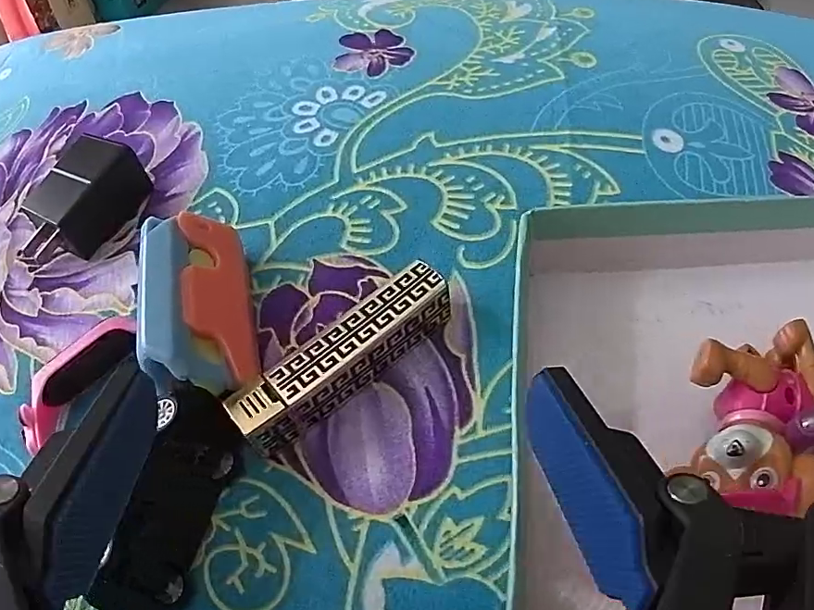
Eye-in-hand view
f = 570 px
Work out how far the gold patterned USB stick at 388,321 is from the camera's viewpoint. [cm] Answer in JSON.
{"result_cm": 17.0}
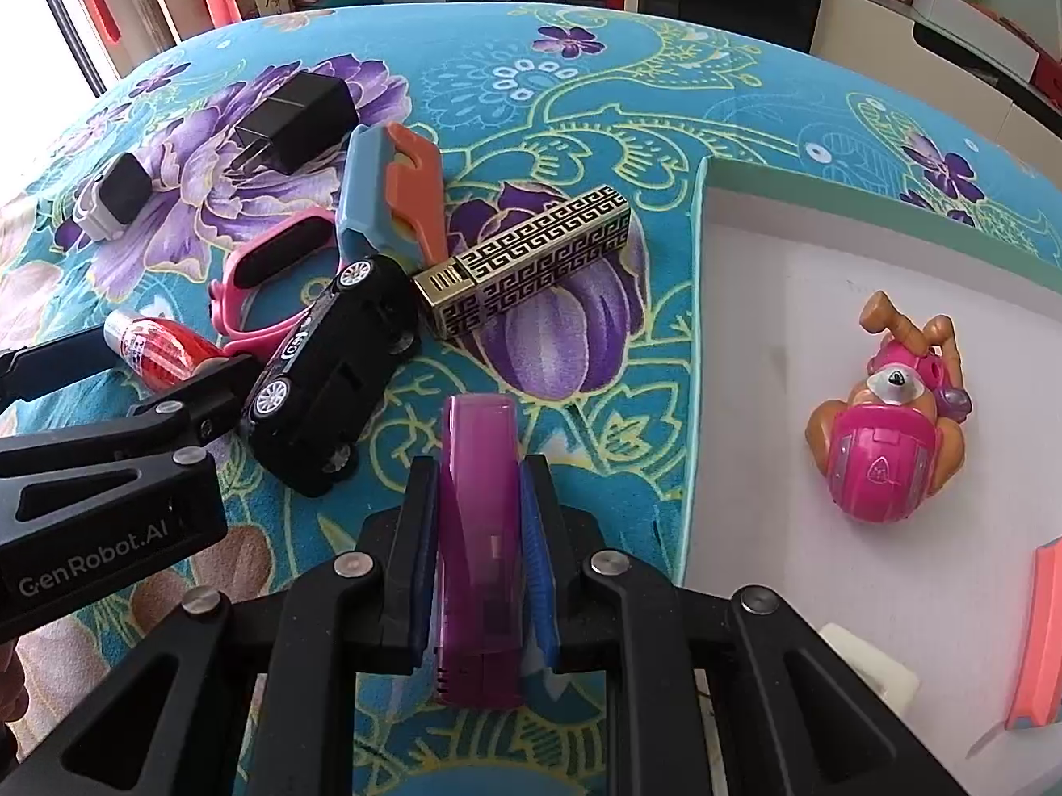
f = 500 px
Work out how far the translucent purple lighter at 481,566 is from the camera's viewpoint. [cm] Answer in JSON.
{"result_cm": 10.4}
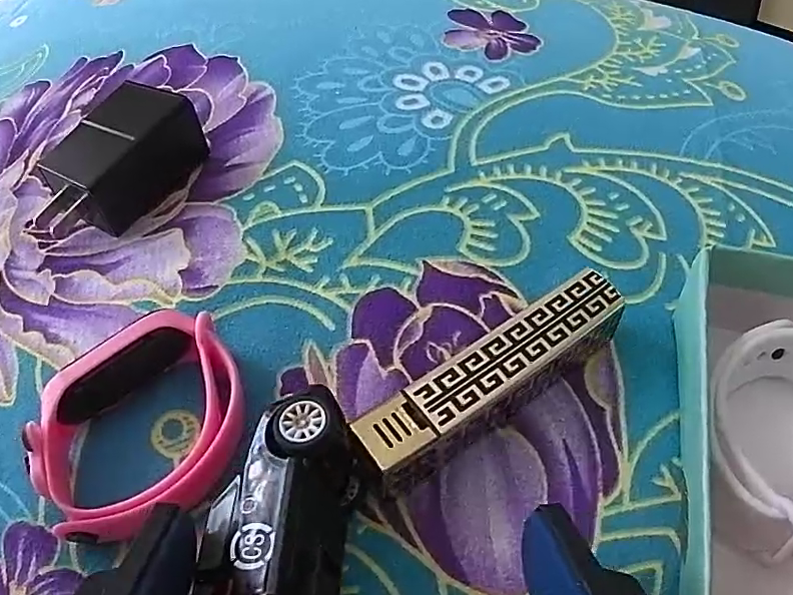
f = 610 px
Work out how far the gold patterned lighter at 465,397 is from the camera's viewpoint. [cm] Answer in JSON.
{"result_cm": 13.7}
